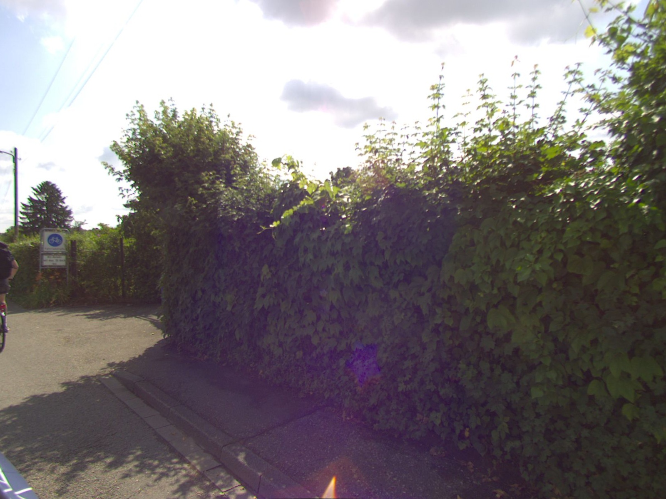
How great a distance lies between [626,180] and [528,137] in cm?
58

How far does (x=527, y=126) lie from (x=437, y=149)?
1.89ft

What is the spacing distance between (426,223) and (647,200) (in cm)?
120

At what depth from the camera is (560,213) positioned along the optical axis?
7.18ft

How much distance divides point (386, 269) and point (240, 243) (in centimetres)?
191

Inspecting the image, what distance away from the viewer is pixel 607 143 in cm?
225

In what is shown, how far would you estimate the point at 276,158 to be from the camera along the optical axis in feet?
14.4

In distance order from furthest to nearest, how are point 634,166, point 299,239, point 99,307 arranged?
point 99,307, point 299,239, point 634,166

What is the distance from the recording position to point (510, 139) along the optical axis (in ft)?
9.38

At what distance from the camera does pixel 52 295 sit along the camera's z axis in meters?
11.7

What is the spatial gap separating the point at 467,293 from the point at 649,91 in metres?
1.38

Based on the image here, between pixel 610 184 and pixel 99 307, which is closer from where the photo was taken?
pixel 610 184

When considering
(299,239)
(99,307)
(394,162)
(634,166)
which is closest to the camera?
(634,166)

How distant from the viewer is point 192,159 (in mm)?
5448

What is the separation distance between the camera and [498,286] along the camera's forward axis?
2475mm

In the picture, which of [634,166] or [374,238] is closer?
[634,166]

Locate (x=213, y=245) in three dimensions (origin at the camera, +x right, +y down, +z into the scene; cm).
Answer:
(-149, -5, 513)

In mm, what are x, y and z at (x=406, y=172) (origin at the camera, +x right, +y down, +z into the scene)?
(516, -530, 2961)

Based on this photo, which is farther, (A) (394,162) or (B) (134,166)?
(B) (134,166)

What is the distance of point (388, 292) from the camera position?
340cm

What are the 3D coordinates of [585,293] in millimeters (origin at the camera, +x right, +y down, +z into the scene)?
(1256, 212, 2119)

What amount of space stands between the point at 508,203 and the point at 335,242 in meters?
1.50

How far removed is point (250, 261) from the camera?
184 inches
